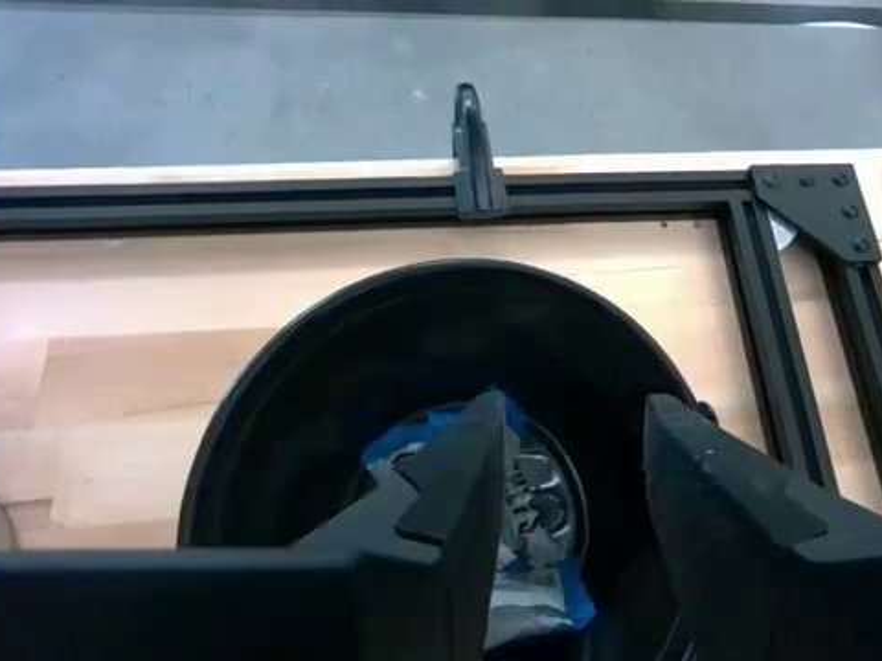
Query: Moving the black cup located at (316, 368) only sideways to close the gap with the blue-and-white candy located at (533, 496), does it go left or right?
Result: right
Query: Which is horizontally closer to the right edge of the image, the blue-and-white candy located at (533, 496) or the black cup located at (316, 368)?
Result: the blue-and-white candy
